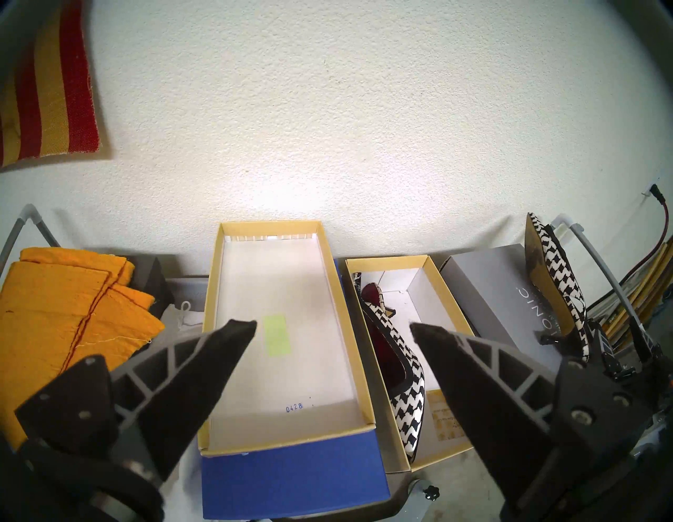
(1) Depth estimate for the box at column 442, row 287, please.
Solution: about 389 mm
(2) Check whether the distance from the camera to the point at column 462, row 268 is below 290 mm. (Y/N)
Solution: N
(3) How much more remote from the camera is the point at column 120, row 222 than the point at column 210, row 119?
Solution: about 82 mm
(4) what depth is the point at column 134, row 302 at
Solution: about 274 mm
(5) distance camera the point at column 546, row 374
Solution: about 60 mm
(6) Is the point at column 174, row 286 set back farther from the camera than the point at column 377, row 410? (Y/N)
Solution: Y
